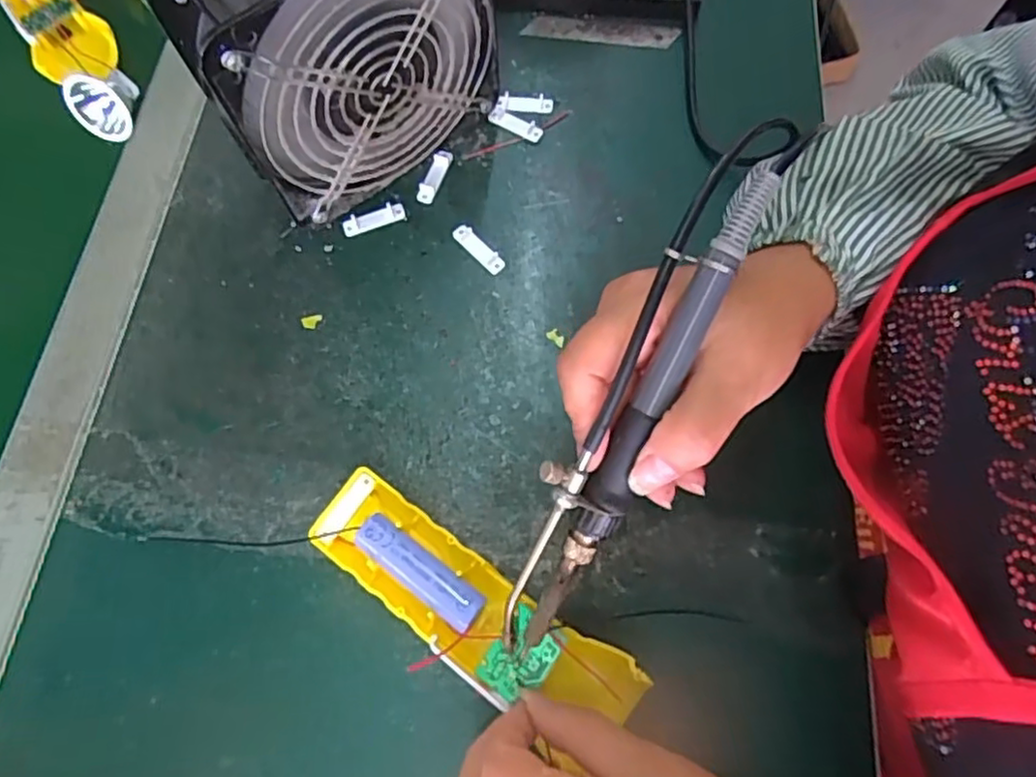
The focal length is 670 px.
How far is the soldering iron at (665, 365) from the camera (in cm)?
25.0
